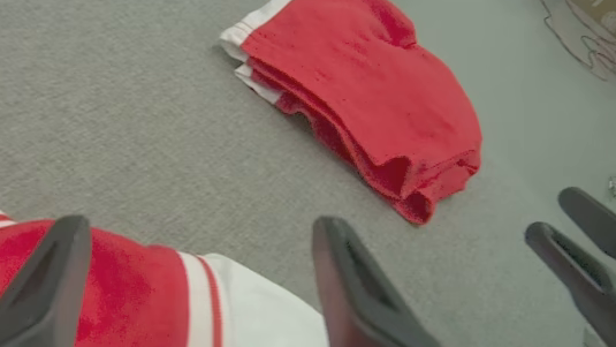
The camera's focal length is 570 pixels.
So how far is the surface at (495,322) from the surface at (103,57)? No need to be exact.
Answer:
0.26 meters.
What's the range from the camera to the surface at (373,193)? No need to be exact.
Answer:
0.35 meters.
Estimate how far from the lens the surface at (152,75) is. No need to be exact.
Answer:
0.31 meters.
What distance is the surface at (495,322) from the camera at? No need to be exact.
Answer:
0.33 meters.
